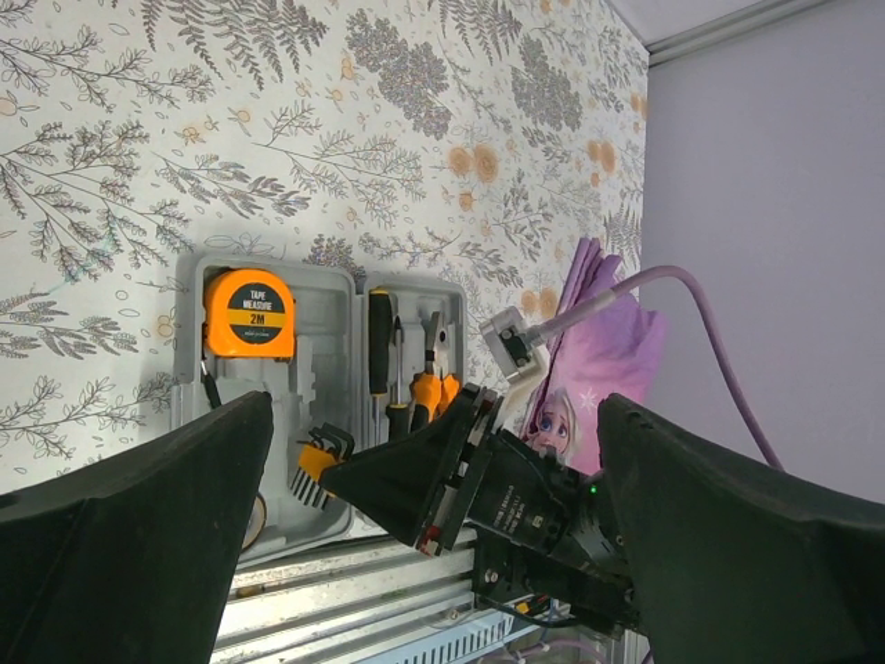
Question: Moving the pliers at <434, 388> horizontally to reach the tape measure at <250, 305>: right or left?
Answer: Left

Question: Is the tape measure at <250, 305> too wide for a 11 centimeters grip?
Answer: No

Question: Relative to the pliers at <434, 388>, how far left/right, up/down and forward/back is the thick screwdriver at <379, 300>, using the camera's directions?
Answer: Left by 4.3 centimeters, up by 7.2 centimeters and back by 4.0 centimeters

